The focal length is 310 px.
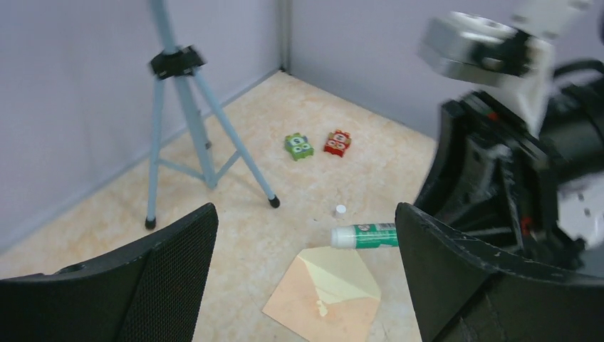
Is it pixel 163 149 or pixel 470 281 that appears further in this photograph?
pixel 163 149

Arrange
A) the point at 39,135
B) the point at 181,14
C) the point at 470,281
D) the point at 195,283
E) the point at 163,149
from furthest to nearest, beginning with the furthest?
1. the point at 163,149
2. the point at 181,14
3. the point at 39,135
4. the point at 195,283
5. the point at 470,281

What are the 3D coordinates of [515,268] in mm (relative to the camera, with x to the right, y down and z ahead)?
(55, 26, 80)

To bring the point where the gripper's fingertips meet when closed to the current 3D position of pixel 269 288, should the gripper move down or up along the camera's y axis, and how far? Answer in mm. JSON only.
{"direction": "down", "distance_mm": 179}

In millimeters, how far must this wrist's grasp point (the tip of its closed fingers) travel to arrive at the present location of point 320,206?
485

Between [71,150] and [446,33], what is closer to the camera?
[446,33]

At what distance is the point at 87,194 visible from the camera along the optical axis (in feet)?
2.11

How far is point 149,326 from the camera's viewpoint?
0.09 m

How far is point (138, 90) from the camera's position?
65.7 cm

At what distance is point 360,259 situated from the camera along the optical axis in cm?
55.7

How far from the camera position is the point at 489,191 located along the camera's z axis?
194 mm

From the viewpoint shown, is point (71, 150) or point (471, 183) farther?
point (71, 150)

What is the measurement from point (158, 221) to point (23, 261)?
0.22 meters

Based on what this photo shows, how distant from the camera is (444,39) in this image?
159mm

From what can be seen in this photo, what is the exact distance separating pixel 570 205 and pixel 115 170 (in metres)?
0.84

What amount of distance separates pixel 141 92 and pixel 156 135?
0.26 metres

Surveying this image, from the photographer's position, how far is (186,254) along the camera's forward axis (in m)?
0.11

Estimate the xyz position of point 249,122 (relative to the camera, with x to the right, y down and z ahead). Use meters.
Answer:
(-0.149, -0.127, 0.799)

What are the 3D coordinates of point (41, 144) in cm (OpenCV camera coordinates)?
(-48.0, -4.7, 55.1)

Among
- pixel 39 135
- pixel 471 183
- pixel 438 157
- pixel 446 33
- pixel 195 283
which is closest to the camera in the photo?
pixel 195 283

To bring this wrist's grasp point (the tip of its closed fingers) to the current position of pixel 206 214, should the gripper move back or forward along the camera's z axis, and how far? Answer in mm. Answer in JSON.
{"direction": "back", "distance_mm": 18}

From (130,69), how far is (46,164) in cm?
23.9

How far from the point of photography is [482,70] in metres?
0.15

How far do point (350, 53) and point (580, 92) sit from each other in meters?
0.71

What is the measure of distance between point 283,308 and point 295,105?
1.753ft

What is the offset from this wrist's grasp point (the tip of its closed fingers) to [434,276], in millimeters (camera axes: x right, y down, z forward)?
(43, 17, -45)

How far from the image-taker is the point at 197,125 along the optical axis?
512 mm
